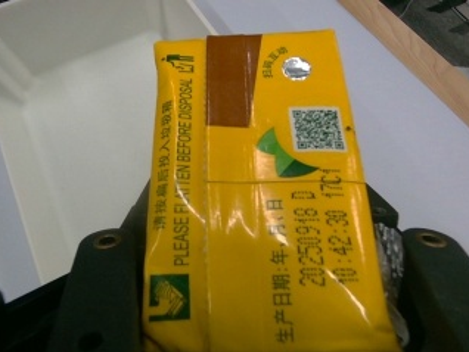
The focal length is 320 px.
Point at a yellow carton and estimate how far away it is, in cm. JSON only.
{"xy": [261, 276], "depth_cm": 6.3}
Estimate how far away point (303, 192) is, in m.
0.069
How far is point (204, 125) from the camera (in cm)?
7.5
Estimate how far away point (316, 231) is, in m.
0.066
